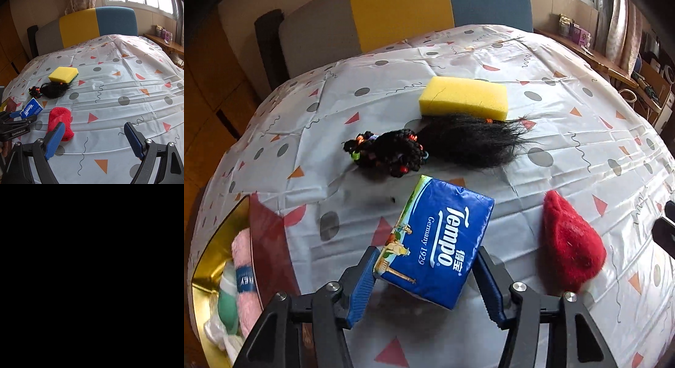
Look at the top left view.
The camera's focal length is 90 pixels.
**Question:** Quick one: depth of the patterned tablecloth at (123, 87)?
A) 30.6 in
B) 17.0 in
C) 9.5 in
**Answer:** C)

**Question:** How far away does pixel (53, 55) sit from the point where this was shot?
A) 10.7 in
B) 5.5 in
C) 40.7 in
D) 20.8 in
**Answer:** D)

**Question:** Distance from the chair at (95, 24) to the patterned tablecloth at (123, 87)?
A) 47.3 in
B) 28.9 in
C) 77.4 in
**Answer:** B)

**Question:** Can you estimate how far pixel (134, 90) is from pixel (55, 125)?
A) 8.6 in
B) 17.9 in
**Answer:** A)

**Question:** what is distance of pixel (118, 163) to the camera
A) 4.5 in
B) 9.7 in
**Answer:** A)

